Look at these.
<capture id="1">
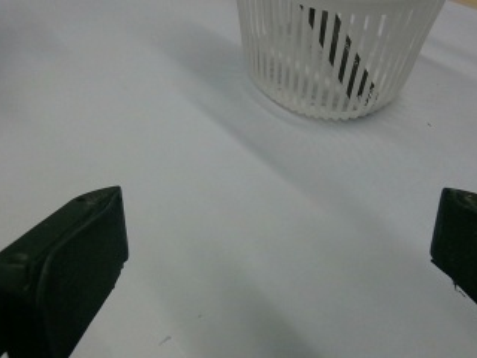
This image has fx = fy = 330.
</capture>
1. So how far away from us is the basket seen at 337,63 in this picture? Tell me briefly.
Approximately 18.8 cm.
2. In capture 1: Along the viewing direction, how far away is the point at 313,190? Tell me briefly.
Roughly 20.1 cm.
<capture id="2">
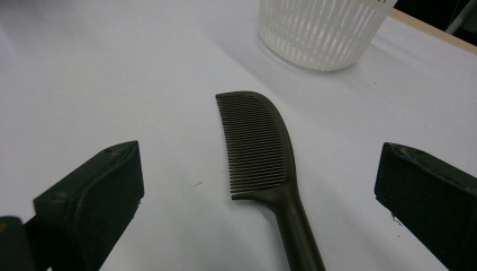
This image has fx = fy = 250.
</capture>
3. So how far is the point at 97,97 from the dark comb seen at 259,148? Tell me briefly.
Around 14.9 cm.
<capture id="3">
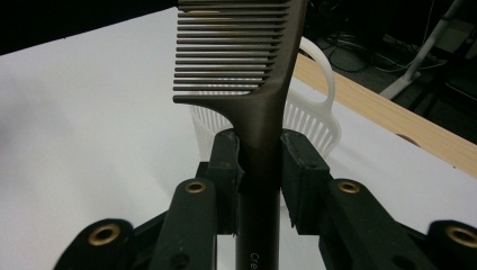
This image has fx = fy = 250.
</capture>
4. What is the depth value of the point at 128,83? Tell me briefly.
Estimated at 38.2 cm.
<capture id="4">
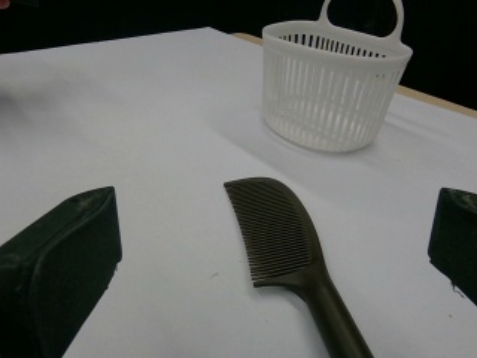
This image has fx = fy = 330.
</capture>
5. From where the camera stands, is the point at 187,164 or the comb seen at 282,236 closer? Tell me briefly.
The comb seen at 282,236 is nearer.
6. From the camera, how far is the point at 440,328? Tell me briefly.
That's 17.6 cm.
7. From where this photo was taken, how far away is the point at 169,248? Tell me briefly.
Somewhere near 21.6 cm.
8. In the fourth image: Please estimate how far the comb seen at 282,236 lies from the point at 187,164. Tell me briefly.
It comes to 12.1 cm.
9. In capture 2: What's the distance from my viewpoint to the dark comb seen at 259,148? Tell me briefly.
Depth: 18.5 cm.
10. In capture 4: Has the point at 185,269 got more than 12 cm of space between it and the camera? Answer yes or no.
Yes.
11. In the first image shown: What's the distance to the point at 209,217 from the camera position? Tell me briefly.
19.7 cm, roughly.
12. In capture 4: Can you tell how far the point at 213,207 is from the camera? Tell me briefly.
About 24.8 cm from the camera.
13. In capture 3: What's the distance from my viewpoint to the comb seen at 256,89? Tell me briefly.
7.9 cm, roughly.
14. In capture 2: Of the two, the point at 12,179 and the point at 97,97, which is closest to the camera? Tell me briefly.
The point at 12,179, by the look of it.
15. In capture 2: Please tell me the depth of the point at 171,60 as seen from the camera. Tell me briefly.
About 25.6 cm from the camera.
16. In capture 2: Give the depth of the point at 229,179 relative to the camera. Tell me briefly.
Somewhere near 17.6 cm.
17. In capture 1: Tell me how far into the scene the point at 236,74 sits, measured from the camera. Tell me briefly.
27.3 cm, roughly.
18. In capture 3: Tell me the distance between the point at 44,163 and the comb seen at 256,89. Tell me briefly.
My estimate is 30.9 cm.
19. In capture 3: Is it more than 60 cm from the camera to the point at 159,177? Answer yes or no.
No.
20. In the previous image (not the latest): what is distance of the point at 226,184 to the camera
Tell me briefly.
The point at 226,184 sits about 6.8 cm away.
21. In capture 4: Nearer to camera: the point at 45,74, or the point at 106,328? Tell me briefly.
The point at 106,328, I think.
